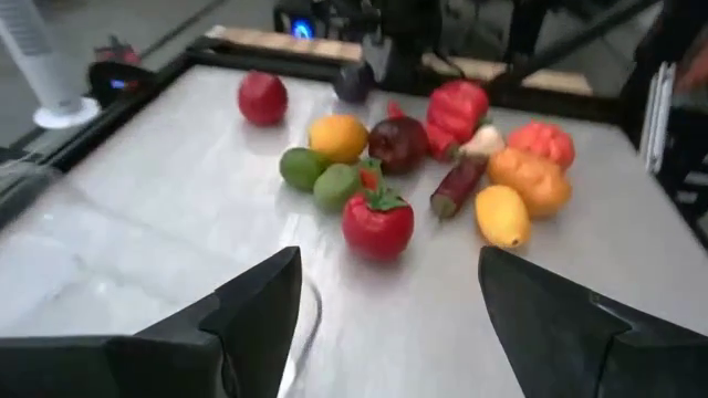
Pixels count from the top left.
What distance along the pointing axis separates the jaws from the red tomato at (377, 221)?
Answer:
Roughly 20 centimeters ahead of the tips.
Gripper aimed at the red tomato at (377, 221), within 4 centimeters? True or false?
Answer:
false
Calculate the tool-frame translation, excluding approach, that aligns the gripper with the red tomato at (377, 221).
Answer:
Go 1 centimeter right and 7 centimeters down.
